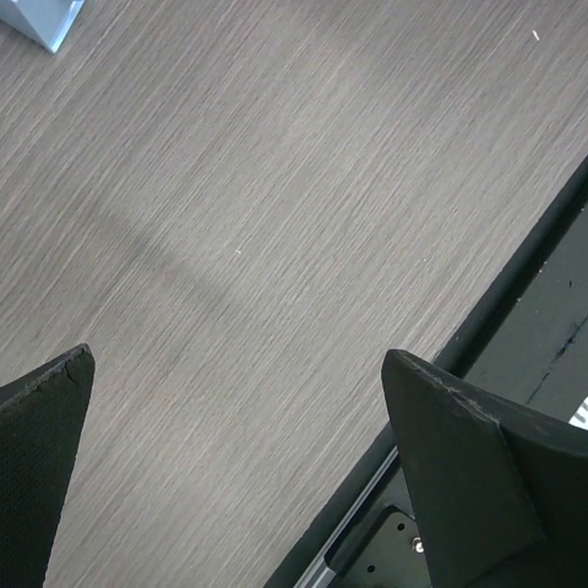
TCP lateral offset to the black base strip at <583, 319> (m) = right by 0.280
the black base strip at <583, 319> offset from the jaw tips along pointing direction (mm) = 155
